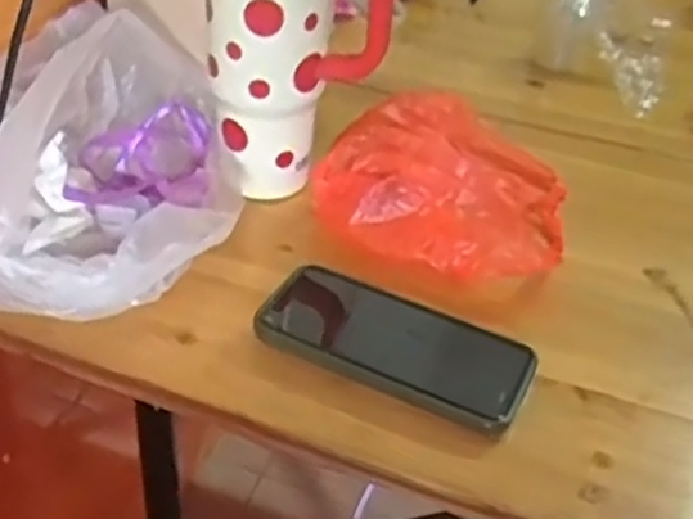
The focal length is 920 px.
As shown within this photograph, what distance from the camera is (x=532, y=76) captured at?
86.2cm

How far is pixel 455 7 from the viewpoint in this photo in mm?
978

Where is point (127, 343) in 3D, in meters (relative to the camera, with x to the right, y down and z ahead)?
(-0.136, 0.052, 0.564)

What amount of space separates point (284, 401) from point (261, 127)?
0.206 m

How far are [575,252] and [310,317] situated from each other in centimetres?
21.1

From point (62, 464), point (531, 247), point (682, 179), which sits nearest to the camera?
point (531, 247)

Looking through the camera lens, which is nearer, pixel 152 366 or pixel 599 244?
pixel 152 366

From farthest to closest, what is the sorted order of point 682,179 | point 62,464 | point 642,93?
point 62,464, point 642,93, point 682,179

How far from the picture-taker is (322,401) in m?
0.539

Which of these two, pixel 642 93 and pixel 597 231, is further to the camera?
pixel 642 93

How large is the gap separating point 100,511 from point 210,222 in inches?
25.94

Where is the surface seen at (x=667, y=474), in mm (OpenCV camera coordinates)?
(177, 119, 517)

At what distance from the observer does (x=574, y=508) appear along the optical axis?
1.601 ft

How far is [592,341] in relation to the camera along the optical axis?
0.589 metres

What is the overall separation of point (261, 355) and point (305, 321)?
173mm

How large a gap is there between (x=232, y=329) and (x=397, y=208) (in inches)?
5.64

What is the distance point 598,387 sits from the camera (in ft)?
1.839

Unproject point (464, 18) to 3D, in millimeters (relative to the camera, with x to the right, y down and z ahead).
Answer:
(123, -252, 957)

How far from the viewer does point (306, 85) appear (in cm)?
64.2

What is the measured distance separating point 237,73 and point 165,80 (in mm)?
124

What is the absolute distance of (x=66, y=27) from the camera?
716 mm

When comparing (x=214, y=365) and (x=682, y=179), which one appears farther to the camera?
(x=682, y=179)

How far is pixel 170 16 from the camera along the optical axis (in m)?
0.702
